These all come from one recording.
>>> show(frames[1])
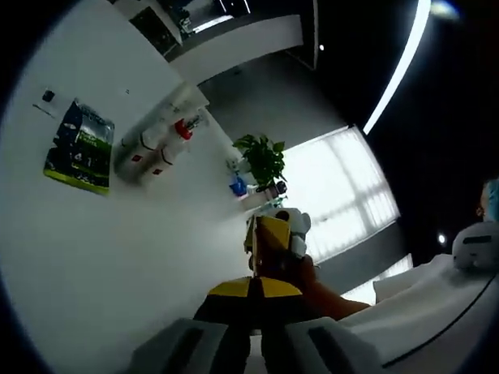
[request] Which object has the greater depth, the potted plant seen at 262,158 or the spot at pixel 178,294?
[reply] The potted plant seen at 262,158.
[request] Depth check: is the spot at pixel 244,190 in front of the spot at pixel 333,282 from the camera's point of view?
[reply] Yep.
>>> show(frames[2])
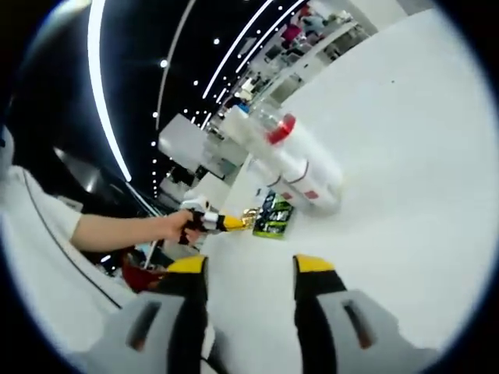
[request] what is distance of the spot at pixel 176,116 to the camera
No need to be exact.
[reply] 4.2 metres.
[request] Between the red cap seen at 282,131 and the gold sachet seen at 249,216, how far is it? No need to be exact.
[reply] 0.3 metres.
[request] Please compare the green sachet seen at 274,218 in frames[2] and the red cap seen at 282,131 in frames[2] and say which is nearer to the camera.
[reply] The red cap.
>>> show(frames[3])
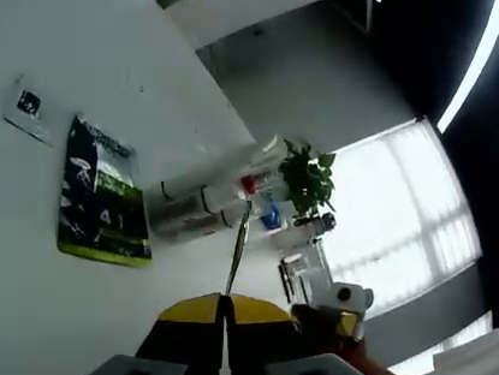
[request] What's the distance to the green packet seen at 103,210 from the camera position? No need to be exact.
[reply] 0.2 metres.
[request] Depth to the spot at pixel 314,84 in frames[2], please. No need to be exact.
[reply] 0.6 metres.
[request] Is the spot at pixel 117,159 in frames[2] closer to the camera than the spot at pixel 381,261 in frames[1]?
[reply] Nope.
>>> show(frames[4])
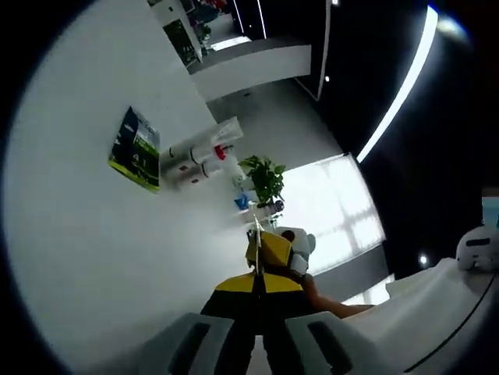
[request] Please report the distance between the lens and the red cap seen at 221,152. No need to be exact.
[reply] 0.3 metres.
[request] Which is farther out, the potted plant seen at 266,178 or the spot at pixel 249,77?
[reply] The spot at pixel 249,77.
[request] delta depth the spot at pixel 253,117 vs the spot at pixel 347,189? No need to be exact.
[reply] 0.5 metres.
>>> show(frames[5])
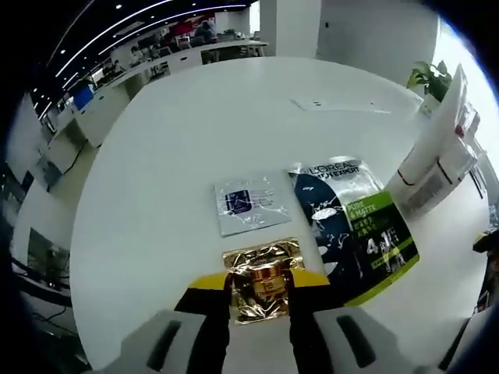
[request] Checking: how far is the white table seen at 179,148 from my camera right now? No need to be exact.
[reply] 0.2 metres.
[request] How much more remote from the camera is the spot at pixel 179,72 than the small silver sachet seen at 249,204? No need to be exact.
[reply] 0.4 metres.
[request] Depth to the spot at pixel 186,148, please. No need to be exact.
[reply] 0.2 metres.
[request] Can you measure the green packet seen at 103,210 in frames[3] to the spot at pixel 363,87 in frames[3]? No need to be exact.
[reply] 3.0 metres.
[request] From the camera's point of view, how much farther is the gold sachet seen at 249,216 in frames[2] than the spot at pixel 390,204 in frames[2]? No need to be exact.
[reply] 0.3 metres.
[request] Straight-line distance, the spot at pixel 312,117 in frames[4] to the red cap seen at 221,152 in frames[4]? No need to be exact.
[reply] 3.1 metres.
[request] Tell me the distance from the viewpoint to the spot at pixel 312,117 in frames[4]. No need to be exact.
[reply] 2.8 metres.
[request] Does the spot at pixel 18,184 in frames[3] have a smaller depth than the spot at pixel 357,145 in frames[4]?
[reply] Yep.
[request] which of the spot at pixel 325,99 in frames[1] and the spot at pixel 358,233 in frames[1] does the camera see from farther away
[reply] The spot at pixel 325,99 in frames[1].
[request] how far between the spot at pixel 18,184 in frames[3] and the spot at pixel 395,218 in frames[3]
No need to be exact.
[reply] 2.7 metres.
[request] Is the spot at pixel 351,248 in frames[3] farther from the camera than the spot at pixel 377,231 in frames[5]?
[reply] Yep.
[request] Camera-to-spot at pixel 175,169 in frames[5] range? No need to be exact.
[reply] 0.2 metres.
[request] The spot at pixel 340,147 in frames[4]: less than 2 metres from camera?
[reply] Nope.
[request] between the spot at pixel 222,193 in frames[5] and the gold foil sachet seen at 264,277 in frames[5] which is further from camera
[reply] The spot at pixel 222,193 in frames[5].
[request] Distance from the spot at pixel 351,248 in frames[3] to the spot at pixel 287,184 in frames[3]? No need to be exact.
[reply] 1.6 metres.
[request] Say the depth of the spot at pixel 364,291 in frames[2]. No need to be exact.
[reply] 0.1 metres.
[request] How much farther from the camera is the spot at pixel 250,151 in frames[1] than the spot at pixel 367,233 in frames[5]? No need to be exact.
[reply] 0.9 metres.
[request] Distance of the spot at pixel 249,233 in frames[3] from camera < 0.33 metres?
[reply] Nope.
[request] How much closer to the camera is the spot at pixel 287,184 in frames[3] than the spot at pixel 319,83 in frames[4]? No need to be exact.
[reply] 1.3 metres.
